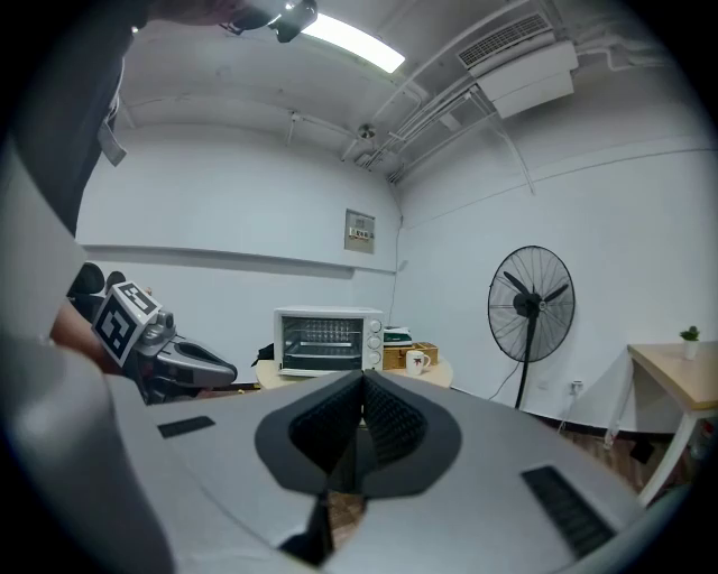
Question: Does the photo show a toaster oven? Reply YES or NO.
Answer: YES

Question: Which is the closer of the two, point (497, 223) or point (467, 207)?
Answer: point (497, 223)

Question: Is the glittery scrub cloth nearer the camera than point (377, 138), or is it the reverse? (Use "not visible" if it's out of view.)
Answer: not visible

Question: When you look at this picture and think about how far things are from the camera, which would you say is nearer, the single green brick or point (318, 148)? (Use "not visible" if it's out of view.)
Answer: not visible

